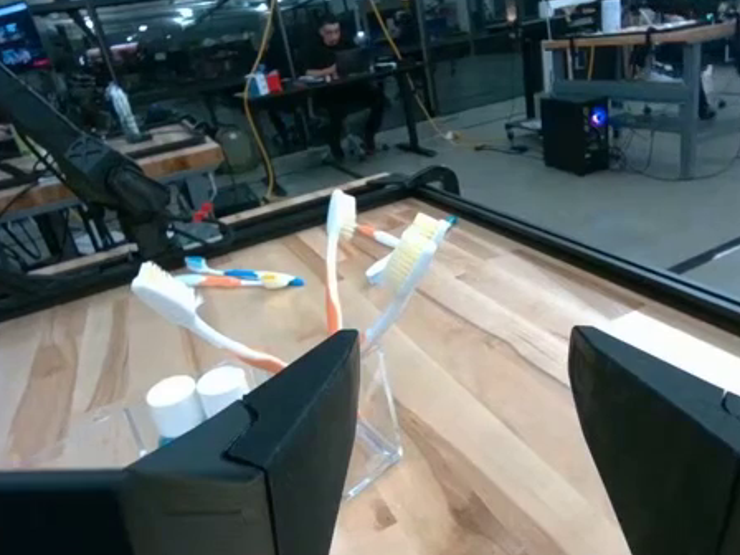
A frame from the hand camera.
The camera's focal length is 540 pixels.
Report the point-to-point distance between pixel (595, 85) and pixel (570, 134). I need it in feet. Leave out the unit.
1.1

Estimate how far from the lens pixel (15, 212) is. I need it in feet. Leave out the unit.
5.1

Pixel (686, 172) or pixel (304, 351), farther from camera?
pixel (686, 172)

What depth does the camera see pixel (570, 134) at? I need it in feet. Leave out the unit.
10.8

